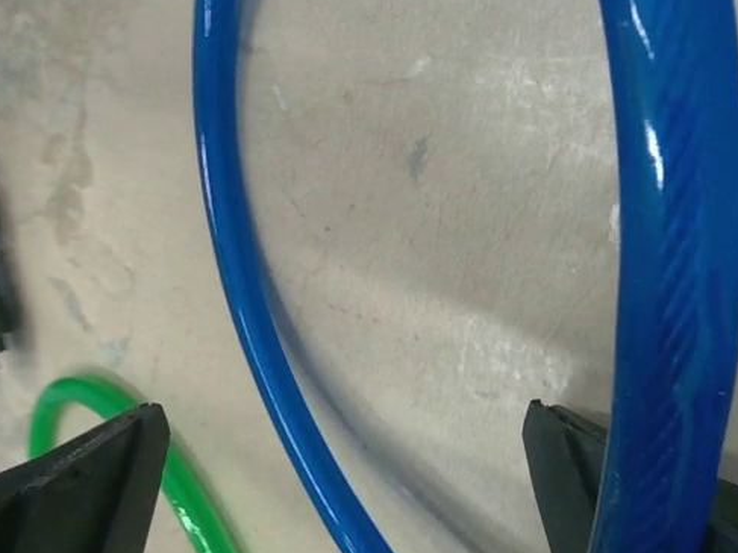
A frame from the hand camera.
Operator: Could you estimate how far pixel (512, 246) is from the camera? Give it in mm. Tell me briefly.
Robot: The camera sees pixel (512, 246) at a depth of 159 millimeters.
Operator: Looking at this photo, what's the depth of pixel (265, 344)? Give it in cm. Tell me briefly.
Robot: From where the picture was taken, pixel (265, 344) is about 20.8 centimeters away.
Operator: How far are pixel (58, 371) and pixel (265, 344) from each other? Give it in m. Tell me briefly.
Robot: The actual distance between pixel (58, 371) and pixel (265, 344) is close to 0.188 meters.
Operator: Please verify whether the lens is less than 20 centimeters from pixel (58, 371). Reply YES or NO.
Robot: NO.
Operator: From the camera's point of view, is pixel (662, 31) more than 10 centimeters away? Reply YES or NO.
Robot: NO.
